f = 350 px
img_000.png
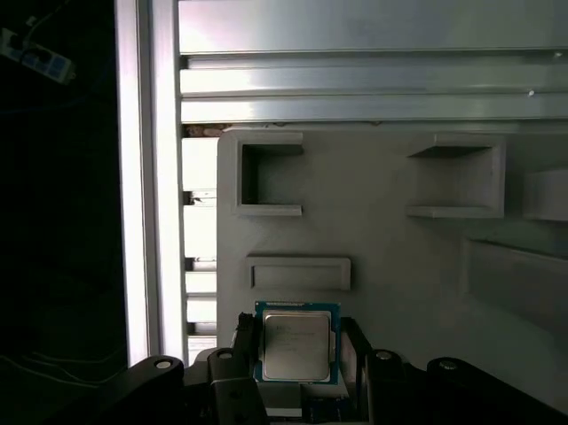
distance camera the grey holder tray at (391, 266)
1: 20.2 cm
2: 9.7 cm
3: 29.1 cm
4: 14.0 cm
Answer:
1
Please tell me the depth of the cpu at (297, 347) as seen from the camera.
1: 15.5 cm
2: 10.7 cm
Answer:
1
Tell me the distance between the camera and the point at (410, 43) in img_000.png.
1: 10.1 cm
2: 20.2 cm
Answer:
2
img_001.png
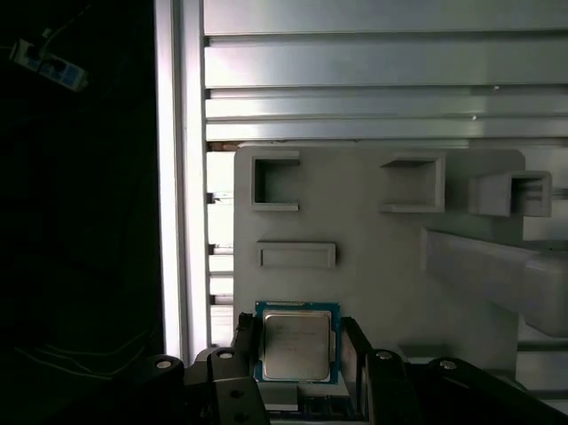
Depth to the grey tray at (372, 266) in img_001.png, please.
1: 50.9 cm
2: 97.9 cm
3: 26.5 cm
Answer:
3
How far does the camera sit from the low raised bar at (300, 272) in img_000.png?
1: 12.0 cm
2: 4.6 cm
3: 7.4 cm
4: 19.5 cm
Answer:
4
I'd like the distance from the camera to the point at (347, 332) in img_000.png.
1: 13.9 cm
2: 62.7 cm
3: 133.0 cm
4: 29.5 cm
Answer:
1
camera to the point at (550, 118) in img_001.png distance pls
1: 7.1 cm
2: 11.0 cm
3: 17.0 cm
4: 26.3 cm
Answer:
4
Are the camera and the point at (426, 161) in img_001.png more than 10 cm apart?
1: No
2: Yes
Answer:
2
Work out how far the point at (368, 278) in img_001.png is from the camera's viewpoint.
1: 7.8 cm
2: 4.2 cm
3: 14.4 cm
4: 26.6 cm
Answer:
4
